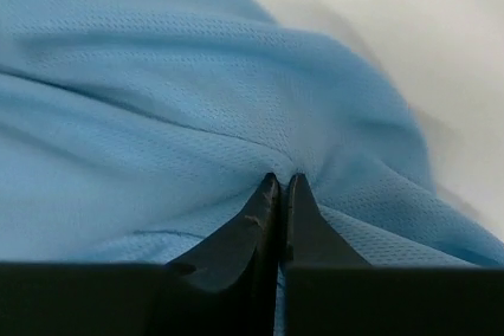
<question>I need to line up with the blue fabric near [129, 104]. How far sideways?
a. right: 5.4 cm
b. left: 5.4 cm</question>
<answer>b</answer>
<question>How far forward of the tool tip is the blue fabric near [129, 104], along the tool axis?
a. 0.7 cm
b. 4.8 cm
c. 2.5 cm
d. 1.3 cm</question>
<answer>c</answer>
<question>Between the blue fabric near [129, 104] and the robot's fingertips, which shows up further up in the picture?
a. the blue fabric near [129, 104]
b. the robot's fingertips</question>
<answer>a</answer>
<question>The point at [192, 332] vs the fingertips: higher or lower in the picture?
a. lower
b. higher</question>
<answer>a</answer>
